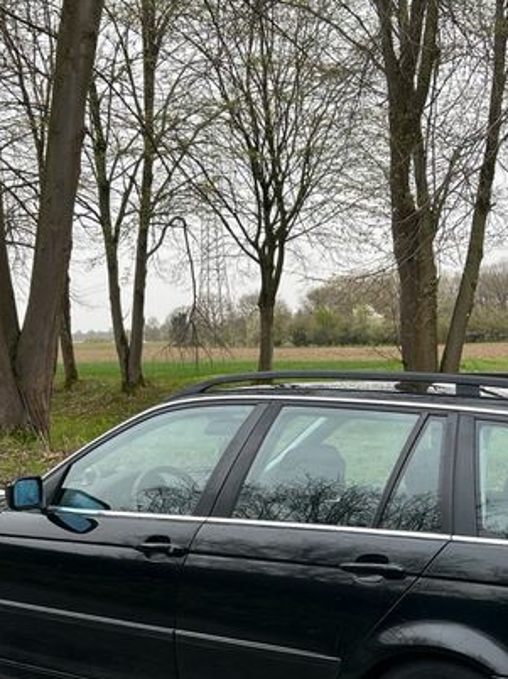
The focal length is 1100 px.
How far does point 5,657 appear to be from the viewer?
4.85 metres

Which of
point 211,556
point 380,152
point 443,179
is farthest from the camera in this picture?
point 380,152

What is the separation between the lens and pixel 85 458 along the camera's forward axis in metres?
4.91

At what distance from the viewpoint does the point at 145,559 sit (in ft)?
14.1

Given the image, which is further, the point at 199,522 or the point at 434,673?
the point at 199,522

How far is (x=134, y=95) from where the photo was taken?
2843 centimetres

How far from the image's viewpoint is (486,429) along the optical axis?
3708 millimetres

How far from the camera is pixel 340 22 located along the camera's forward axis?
12.7 metres

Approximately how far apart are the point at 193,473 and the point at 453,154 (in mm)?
7109

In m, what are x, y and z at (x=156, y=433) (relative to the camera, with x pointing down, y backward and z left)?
(0.41, -4.75, 0.42)

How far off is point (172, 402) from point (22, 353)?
33.2 ft

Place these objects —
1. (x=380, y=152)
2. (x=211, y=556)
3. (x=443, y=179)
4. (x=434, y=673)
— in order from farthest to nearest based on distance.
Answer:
(x=380, y=152), (x=443, y=179), (x=211, y=556), (x=434, y=673)

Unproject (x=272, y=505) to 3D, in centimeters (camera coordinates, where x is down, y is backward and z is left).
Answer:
(63, -409, -7)

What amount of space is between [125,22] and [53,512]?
2388 centimetres

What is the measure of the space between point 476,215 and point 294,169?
49.0 ft

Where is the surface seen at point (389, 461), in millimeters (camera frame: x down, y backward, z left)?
(439, -3884, -483)

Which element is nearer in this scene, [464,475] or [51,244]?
[464,475]

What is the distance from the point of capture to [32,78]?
2835 centimetres

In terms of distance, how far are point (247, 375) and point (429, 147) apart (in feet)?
29.8

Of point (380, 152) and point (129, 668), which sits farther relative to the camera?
point (380, 152)

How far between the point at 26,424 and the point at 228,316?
10895 mm

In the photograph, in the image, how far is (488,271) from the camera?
1352cm

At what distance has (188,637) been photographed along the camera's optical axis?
4102 mm
